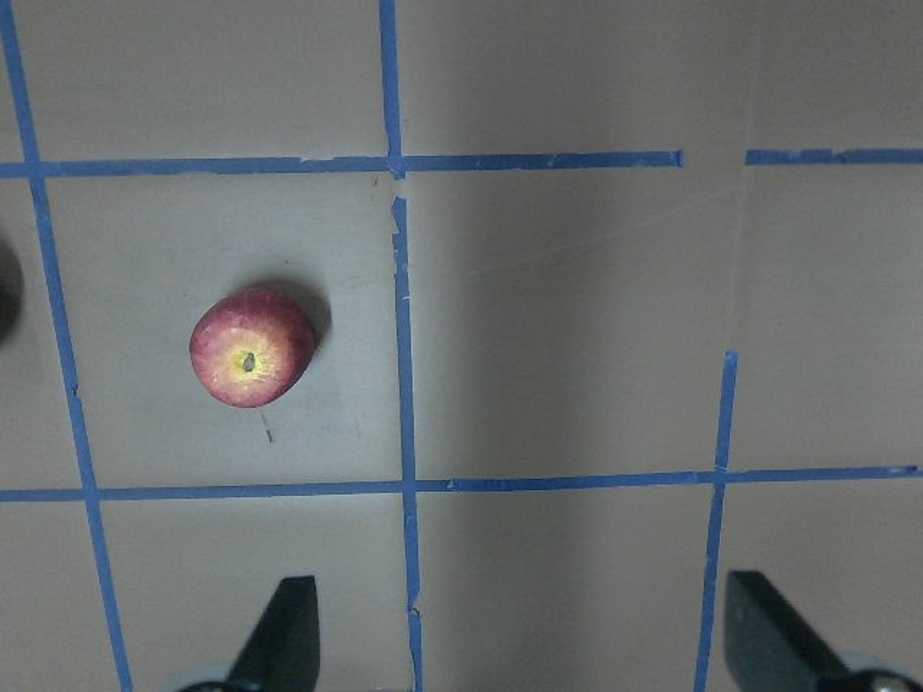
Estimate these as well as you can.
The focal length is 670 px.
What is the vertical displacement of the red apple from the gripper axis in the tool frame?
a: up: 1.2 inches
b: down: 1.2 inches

a: up: 1.2 inches

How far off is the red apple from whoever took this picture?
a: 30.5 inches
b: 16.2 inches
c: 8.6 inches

b: 16.2 inches

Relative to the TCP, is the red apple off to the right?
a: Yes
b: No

b: No

